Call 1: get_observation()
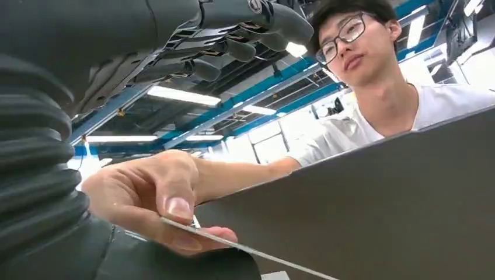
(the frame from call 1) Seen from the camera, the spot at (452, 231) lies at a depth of 7.5 inches.
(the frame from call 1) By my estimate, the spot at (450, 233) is 7.5 inches from the camera.
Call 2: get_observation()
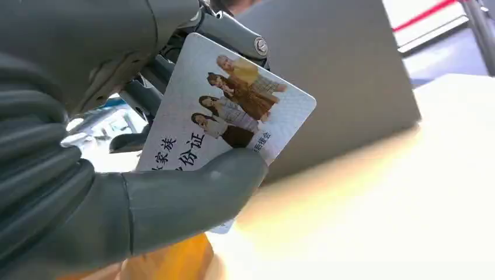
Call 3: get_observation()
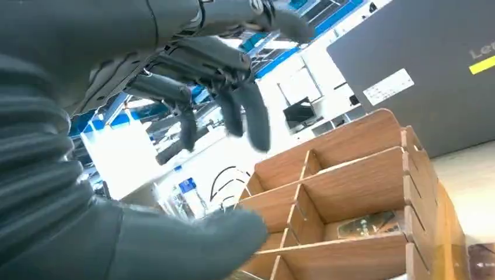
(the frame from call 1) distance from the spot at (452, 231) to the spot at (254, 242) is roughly 6.8 inches
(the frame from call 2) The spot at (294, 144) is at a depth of 15.9 inches.
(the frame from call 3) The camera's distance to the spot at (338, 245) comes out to 6.9 inches.
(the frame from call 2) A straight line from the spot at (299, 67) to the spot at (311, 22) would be 2.3 inches long.
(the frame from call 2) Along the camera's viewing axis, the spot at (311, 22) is 12.9 inches out.
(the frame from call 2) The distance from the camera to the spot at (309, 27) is 13.0 inches.
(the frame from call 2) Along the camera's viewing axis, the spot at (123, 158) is 27.7 inches out.
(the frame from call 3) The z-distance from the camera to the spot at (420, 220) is 6.3 inches.
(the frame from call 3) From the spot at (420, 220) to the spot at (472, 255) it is 3.6 inches.
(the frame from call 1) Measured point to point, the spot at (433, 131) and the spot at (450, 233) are 3.2 inches apart.
